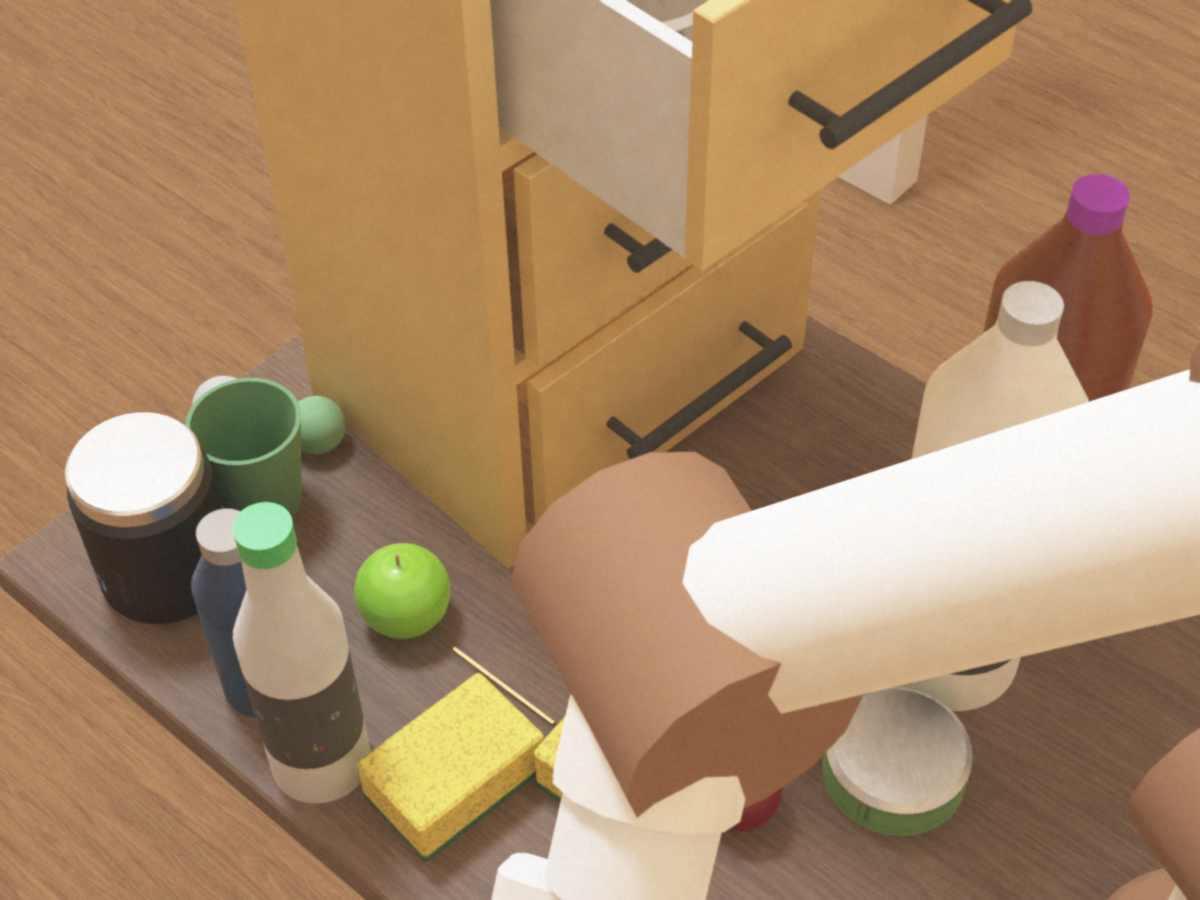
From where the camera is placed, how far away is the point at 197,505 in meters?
1.092

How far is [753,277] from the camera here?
3.821 ft

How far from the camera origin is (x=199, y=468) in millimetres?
1091

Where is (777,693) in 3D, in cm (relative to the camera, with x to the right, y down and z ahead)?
(6.8, 9.4, 69.3)

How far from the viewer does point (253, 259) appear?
2.518 metres

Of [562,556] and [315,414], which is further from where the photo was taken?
[315,414]

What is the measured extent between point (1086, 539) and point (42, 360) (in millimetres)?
2018

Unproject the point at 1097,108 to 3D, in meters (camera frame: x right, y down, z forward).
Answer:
(0.748, -0.513, 2.708)

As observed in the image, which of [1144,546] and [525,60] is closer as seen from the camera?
[1144,546]

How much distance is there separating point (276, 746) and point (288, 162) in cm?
34.7

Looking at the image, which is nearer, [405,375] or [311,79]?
[311,79]

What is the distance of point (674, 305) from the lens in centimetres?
111.3

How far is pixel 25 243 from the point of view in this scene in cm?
254.3

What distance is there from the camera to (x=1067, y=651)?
3.717 ft

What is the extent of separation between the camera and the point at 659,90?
2.646 ft

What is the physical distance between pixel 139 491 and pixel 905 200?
171.0 cm

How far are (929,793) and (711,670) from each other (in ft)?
1.298
